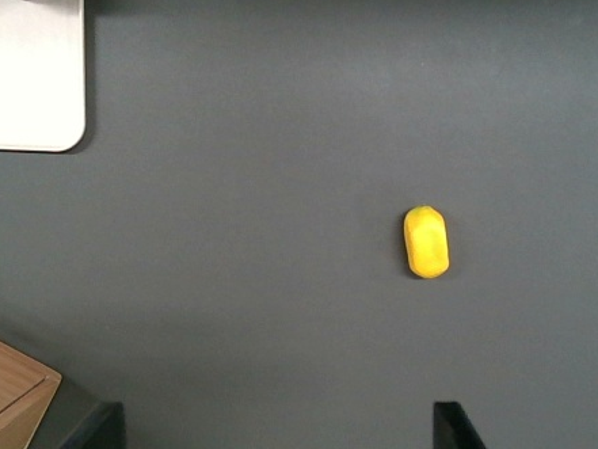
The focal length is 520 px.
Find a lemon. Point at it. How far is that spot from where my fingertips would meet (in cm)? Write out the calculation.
Where the fingertips would meet: pixel (273, 411), depth ≈ 15.5 cm
Lemon: pixel (426, 243), depth ≈ 57.8 cm
Ahead = object depth - fingertip depth = 57.8 - 15.5 = 42.3 cm
Right of the fingertips ≈ 14.2 cm
Down from the fingertips ≈ -4.1 cm
Distance = √(ahead² + right² + down²) = √(42.3² + 14.2² + (-4.1)²) = 44.8 cm
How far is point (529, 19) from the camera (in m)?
0.59
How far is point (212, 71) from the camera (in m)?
0.60
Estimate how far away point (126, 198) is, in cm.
62.0
